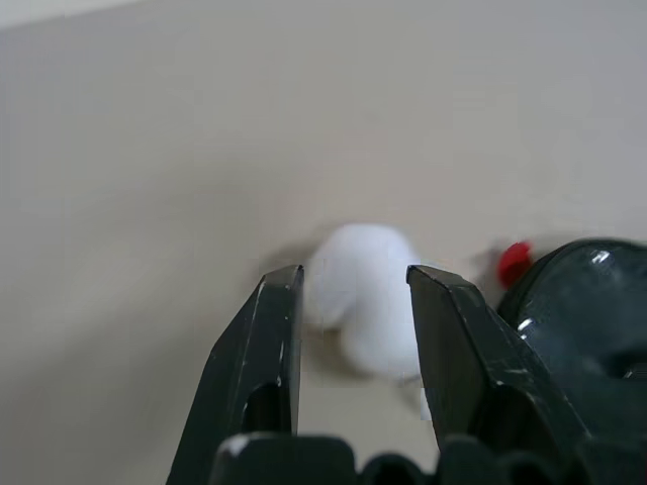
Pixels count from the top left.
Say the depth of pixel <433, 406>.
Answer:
8.4 cm.
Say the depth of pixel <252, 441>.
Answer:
5.7 cm.
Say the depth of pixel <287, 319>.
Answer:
7.2 cm.
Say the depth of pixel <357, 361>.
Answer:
14.8 cm.
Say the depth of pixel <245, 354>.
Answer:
6.6 cm.
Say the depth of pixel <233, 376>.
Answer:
6.3 cm.
